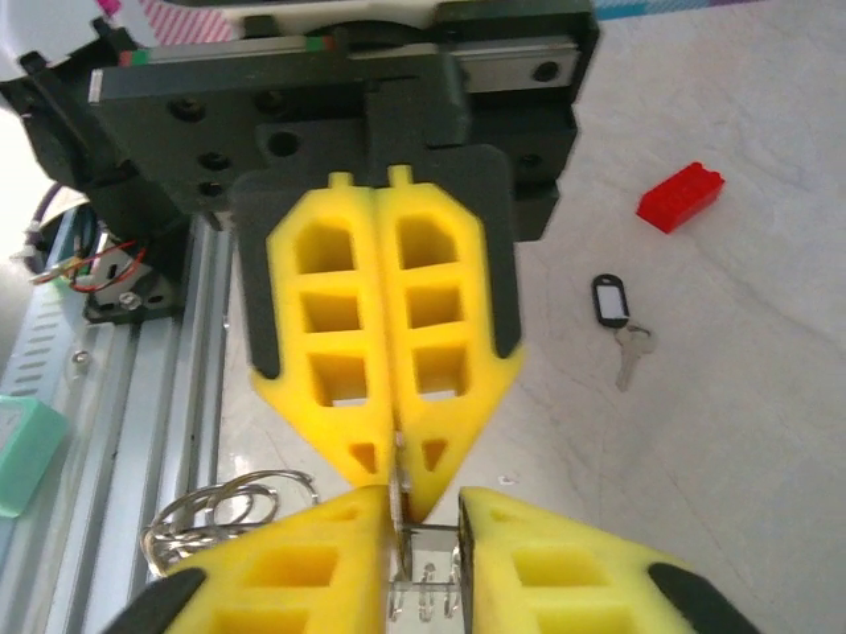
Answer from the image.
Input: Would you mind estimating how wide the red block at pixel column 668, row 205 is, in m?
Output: 0.035 metres or so.
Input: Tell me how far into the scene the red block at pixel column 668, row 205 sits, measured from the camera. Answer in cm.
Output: I'd say 38.9 centimetres.
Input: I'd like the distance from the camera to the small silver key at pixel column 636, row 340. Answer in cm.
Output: 34.1 centimetres from the camera.
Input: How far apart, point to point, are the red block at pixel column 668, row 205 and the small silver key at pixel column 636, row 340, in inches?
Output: That's roughly 4.7 inches.
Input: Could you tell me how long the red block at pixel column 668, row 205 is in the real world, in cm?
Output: Roughly 6.8 centimetres at its longest.
